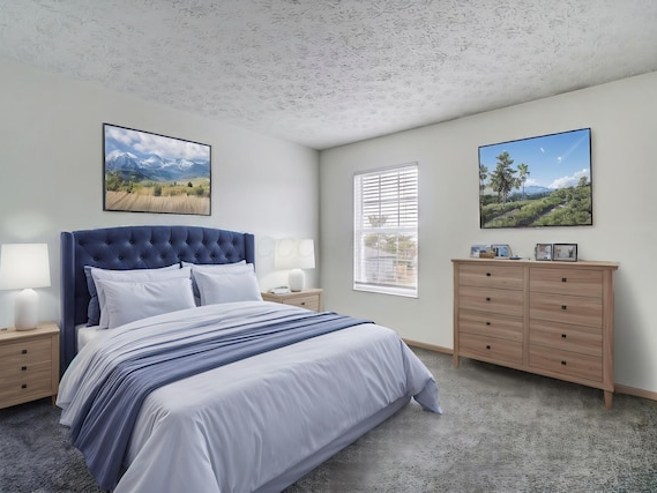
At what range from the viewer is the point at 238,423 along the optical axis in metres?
1.56

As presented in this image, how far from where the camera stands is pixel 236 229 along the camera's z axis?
421 centimetres

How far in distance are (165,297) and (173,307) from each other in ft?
0.35

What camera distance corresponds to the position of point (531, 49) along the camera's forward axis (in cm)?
247

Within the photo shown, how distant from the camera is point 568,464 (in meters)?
2.03

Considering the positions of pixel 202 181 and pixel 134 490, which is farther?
pixel 202 181

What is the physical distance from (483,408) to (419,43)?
2.63 m

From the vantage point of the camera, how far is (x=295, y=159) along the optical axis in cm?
490

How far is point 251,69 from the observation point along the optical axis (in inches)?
111

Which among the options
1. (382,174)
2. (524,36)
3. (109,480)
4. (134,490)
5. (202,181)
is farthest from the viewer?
(382,174)

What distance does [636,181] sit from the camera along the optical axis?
9.47 ft

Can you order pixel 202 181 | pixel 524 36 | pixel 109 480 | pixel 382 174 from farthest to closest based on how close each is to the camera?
pixel 382 174 → pixel 202 181 → pixel 524 36 → pixel 109 480

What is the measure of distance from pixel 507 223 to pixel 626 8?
1.88 m

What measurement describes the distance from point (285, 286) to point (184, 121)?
2237 millimetres

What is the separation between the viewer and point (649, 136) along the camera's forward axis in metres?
2.84

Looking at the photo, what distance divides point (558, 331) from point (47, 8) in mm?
4117

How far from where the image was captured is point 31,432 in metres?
2.35

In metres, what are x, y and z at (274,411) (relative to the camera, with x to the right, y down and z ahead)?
(-0.25, 0.77, 1.70)

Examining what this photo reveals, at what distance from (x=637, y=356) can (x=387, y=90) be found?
9.82ft

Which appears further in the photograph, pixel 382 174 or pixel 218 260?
pixel 382 174

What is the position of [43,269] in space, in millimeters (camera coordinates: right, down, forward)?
(-2059, 167, 2621)

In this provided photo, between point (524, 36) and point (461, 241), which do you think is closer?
point (524, 36)

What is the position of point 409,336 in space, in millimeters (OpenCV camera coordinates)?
(965, 1075, 4323)
